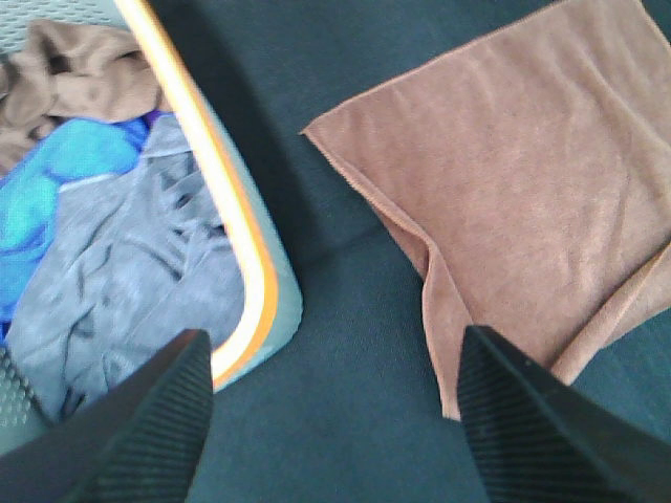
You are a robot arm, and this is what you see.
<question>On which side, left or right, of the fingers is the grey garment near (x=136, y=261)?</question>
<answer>left</answer>
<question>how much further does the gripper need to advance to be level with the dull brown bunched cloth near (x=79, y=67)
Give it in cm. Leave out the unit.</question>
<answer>37.7</answer>
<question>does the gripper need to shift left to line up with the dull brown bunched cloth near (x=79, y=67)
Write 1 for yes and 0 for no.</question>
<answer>1</answer>
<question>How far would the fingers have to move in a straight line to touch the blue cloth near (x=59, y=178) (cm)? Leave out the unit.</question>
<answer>39.3</answer>
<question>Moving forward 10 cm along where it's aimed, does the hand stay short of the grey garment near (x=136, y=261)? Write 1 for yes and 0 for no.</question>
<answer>1</answer>
